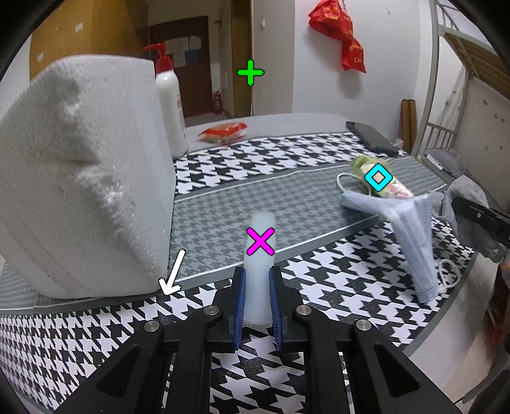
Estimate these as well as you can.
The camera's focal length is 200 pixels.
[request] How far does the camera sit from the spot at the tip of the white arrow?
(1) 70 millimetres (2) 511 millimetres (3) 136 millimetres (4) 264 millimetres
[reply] (3)
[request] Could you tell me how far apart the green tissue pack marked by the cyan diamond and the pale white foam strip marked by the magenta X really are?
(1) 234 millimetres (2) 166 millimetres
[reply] (2)
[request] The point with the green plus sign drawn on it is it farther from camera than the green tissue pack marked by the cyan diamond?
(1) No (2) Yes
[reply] (2)
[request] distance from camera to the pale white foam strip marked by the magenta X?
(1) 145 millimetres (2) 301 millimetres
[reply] (1)
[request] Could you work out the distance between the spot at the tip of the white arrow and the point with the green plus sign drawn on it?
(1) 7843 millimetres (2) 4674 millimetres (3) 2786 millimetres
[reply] (3)
